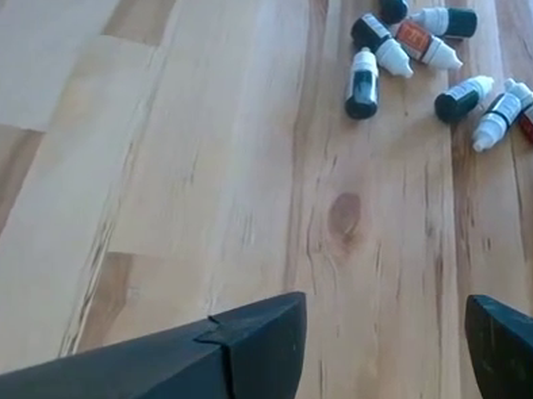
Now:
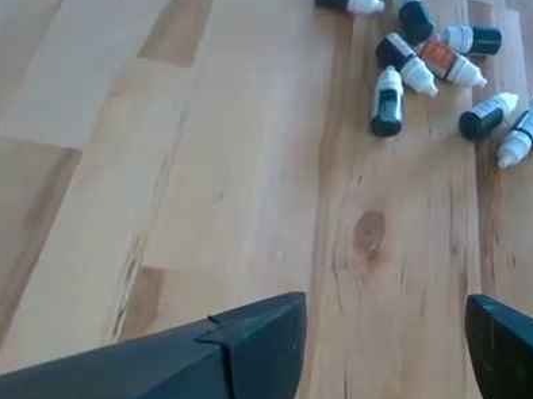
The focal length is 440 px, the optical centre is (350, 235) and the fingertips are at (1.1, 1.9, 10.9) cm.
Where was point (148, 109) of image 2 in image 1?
[114, 89]
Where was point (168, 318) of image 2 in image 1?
[137, 305]
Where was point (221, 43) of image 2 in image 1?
[191, 21]
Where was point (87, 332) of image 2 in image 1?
[53, 320]
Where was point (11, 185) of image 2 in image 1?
out of view
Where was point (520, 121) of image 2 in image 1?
[495, 103]
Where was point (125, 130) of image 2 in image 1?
[89, 111]
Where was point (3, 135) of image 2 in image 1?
out of view
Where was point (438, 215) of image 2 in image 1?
[414, 198]
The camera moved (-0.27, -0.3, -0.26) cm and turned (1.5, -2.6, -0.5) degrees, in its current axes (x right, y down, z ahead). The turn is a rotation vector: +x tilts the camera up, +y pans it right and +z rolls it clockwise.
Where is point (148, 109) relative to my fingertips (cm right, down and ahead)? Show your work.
Same point in image 1: (114, 89)
Lens distortion: small
Without the rotation = (114, 89) rotated by (-1.5, 2.6, 0.5) degrees = (142, 103)
Shift in x = 142 - 148 = -6 px, too small to triangulate
Estimated depth ~ 24.3 cm
Right of the camera = (x - centre x) * depth / focal length = (148 - 350) * 24.3 / 440 = -11.2 cm
Down from the camera = (y - centre y) * depth / focal length = (109 - 235) * 24.3 / 440 = -7.0 cm
From the fingertips = (right, down, depth) - fingertips = (-11.2, -7.0, 24.3) - (1.1, 1.9, 10.9) = (-12.3, -8.9, 13.4) cm
Between the fingers? no
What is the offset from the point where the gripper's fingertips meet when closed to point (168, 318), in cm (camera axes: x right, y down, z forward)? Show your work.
Same point in image 1: (137, 305)
Lens distortion: small
Without the rotation = (137, 305) rotated by (-1.5, 2.6, 0.5) degrees = (160, 314)
Shift in x = 160 - 168 = -8 px, too small to triangulate
Estimated depth ~ 20.0 cm
Right of the camera = (x - centre x) * depth / focal length = (168 - 350) * 20.0 / 440 = -8.3 cm
Down from the camera = (y - centre y) * depth / focal length = (318 - 235) * 20.0 / 440 = 3.8 cm
From the fingertips = (right, down, depth) - fingertips = (-8.3, 3.8, 20.0) - (1.1, 1.9, 10.9) = (-9.4, 1.9, 9.1) cm
Between the fingers? no
